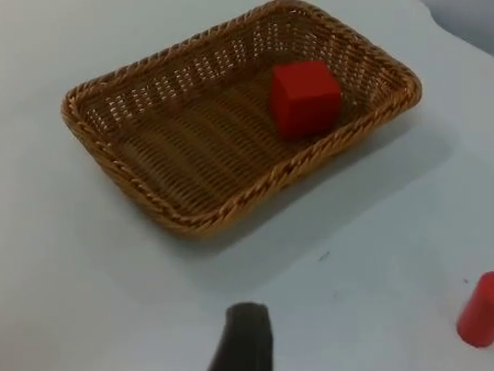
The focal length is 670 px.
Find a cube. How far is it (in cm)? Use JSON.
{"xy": [304, 98], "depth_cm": 60.2}
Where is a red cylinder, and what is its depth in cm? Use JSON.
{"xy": [490, 307], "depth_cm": 47.0}
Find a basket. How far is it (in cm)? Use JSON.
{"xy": [141, 144], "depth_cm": 63.0}
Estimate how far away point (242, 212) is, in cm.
52.4
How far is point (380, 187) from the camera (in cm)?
62.0
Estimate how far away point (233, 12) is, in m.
0.817
